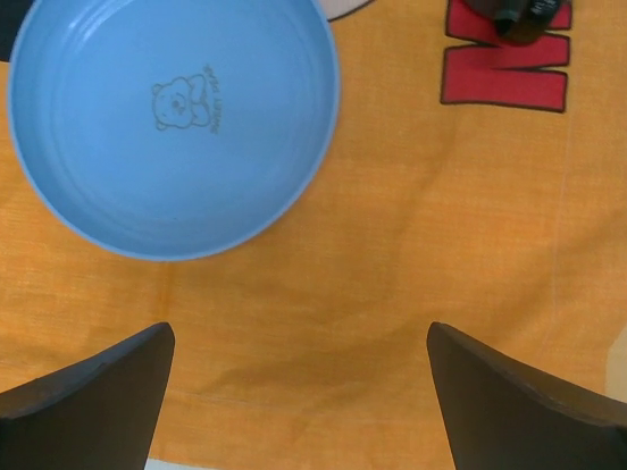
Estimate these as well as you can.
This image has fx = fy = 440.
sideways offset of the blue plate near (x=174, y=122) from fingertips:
0.079 m to the left
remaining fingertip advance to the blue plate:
0.173 m
